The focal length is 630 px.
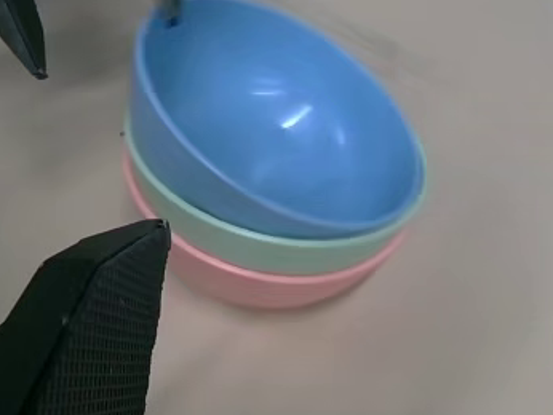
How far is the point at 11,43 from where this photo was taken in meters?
0.241

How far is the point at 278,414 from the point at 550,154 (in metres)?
0.264

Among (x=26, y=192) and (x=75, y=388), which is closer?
(x=75, y=388)

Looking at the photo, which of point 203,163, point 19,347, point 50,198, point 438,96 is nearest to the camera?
point 19,347

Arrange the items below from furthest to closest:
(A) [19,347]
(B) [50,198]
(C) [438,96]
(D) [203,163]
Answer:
(C) [438,96], (B) [50,198], (D) [203,163], (A) [19,347]

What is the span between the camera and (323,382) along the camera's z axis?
0.874 feet

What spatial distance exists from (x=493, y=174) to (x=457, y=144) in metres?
0.031

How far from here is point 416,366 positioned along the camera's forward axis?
10.95 inches

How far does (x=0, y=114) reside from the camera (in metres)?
0.343

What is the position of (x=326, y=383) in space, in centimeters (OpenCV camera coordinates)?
(2.1, 7.3, 26.7)

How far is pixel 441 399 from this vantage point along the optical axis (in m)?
0.269

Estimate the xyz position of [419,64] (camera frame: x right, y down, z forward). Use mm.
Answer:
(106, -106, 456)

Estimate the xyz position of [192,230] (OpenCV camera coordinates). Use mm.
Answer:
(-31, 8, 242)

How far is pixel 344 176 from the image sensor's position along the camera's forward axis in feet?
1.008

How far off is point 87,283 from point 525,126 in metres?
0.405

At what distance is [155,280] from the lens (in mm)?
96

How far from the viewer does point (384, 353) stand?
28.0 centimetres

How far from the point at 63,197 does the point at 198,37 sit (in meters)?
0.101

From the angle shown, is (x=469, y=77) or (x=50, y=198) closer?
(x=50, y=198)

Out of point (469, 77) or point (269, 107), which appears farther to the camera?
point (469, 77)

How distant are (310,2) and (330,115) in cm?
20.3

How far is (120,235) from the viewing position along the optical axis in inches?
3.65

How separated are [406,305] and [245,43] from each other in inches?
5.92
